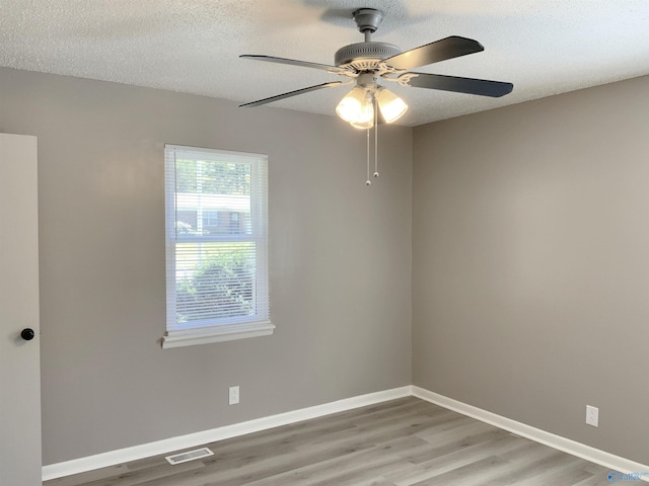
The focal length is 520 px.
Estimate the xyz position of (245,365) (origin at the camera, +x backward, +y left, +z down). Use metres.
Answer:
(-3.89, 0.59, 0.91)

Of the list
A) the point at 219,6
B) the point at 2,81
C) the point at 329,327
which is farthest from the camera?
the point at 329,327

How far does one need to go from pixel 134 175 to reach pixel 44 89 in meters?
0.71

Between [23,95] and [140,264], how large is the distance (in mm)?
1209

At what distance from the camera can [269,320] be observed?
399 cm

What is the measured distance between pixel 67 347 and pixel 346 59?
2.44 m

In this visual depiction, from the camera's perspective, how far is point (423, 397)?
185 inches

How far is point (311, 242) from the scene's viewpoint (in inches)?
166

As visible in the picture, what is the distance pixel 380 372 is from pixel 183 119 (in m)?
2.69

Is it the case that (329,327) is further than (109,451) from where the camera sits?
Yes

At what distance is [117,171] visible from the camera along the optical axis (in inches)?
132

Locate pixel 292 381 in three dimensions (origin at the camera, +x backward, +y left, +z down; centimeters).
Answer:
(-412, 25, 109)

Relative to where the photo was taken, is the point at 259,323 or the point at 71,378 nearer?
the point at 71,378

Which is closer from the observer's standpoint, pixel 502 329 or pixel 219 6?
pixel 219 6

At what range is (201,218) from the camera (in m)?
3.67

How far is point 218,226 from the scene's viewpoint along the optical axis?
375 centimetres

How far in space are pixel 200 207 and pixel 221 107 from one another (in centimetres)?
73

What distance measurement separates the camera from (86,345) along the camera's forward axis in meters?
3.26

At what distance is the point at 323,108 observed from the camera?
4.04 metres

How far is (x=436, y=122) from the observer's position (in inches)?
179

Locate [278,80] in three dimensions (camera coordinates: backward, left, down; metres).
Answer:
(-3.23, 0.29, -1.01)

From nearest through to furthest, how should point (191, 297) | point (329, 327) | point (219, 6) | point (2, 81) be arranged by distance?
point (219, 6)
point (2, 81)
point (191, 297)
point (329, 327)

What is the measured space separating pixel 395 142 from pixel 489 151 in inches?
35.8
